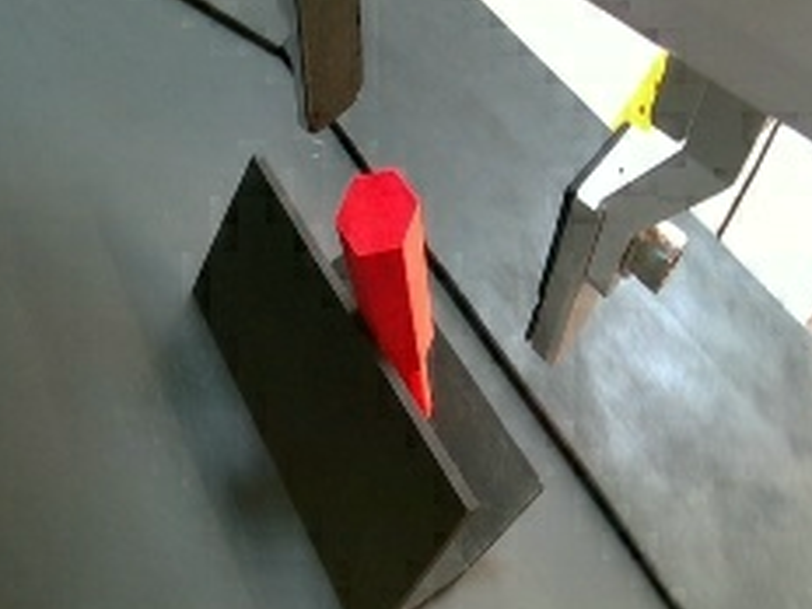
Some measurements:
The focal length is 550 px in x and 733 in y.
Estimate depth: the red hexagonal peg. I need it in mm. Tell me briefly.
Estimated at 143 mm.

